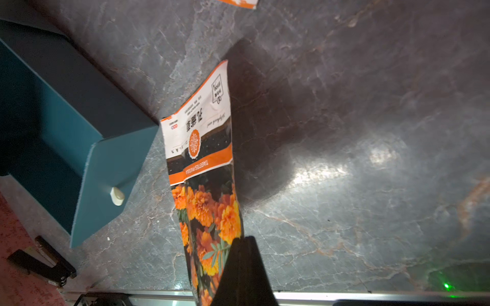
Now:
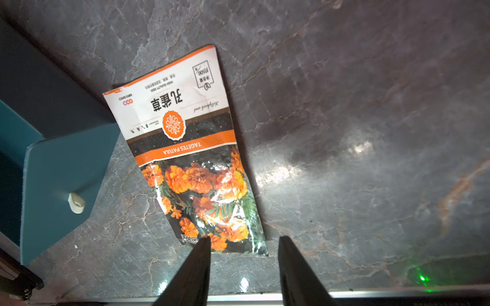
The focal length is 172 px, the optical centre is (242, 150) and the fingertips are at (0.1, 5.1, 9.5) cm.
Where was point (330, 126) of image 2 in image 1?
[346, 130]
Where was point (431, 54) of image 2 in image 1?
[443, 64]
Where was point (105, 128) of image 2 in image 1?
[145, 131]
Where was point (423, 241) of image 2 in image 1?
[444, 243]
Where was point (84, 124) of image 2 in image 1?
[130, 128]
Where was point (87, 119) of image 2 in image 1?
[131, 123]
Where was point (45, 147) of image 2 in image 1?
[103, 145]
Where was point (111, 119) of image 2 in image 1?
[149, 124]
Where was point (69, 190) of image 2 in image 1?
[112, 185]
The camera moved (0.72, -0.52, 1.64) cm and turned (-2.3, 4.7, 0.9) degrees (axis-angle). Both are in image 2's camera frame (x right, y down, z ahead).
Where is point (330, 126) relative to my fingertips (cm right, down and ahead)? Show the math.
Same point in image 1: (346, 130)
Lens distortion: small
Without the rotation = (346, 130) rotated by (2.3, -4.7, -0.9) degrees = (328, 123)
Parallax in y = 123 − 126 = -3 px, too small to triangulate
Depth by eye ≈ 12.1 cm
Right of the camera = (x − centre x) × depth / focal length = (330 − 242) × 12.1 / 172 = 6.2 cm
Down from the camera = (y − centre y) × depth / focal length = (126 − 150) × 12.1 / 172 = -1.7 cm
Offset = (right, down, depth) − fingertips = (6.2, -1.7, 12.1) − (0.1, 5.1, 9.5) = (6.1, -6.8, 2.6) cm
Between the fingers? no
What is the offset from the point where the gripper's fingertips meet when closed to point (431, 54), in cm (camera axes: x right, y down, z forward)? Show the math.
Same point in image 1: (443, 64)
Lens distortion: small
Without the rotation = (443, 64) rotated by (2.3, -4.7, -0.9) degrees = (415, 60)
Parallax in x = 415 − 431 = -16 px
Pixels from centre = 415 − 242 = 173 px
Depth = (focal length × move right − pixels from centre × move ahead) / parallax = (172 × 0.72 − 173 × 1.64) / (-16) = (123.84 − 283.72) / (-16) = -159.88 / (-16) = 10.0 cm
Right of the camera ≈ 11.1 cm
Down from the camera ≈ -5.2 cm
Offset = (right, down, depth) − fingertips = (11.1, -5.2, 10.0) − (0.1, 5.1, 9.5) = (11.0, -10.3, 0.5) cm
Between the fingers? no
